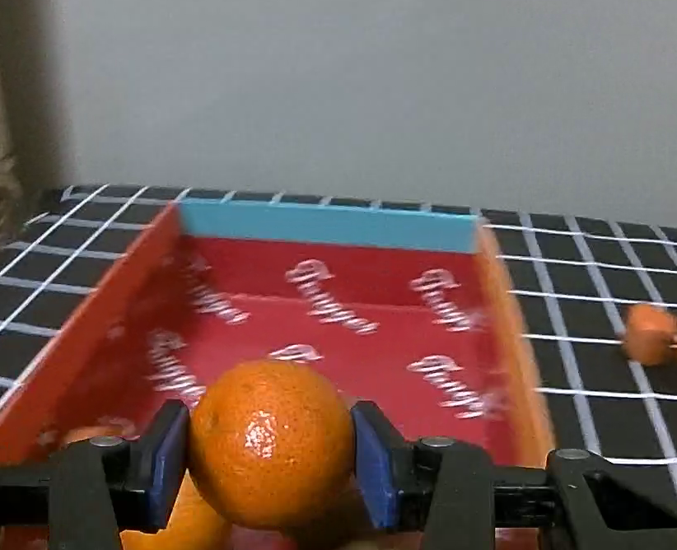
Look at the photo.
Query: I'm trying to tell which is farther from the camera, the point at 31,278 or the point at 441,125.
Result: the point at 441,125
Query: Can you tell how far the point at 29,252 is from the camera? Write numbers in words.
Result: thirty-nine centimetres
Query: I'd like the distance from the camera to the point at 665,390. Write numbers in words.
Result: twenty-eight centimetres
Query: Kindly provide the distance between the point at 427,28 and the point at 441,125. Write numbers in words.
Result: eight centimetres
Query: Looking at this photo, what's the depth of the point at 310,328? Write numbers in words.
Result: thirty-two centimetres
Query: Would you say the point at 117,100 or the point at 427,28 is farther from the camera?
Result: the point at 117,100
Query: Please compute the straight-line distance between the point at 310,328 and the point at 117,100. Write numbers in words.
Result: thirty-four centimetres
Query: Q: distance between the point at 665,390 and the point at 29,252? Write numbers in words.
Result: forty-one centimetres
